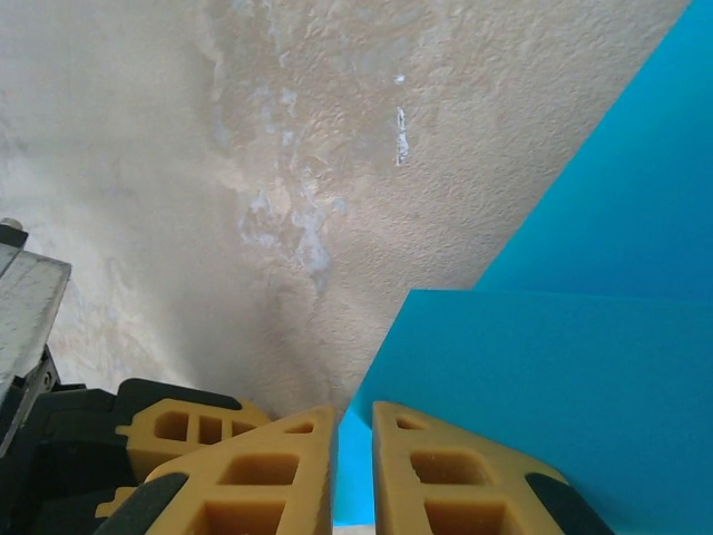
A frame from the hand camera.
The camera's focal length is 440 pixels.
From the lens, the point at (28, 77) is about 0.242 m away.
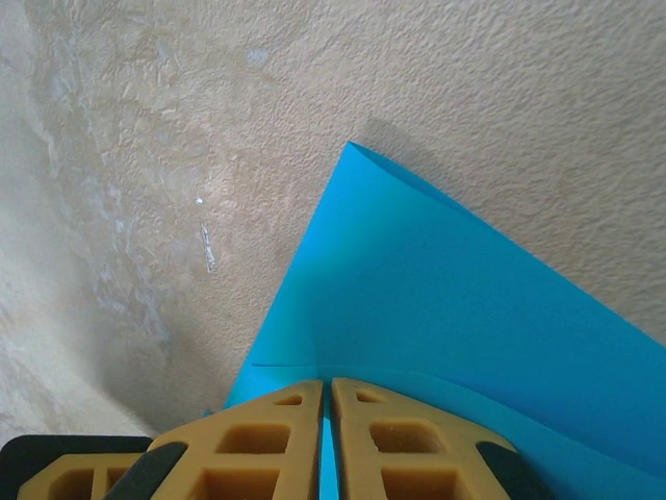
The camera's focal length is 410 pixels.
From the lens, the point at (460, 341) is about 0.068 m away.
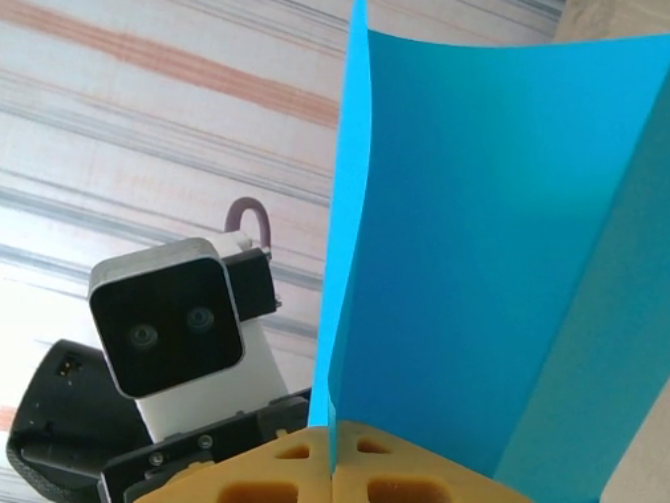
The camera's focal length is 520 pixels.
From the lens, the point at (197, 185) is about 0.678 m away.
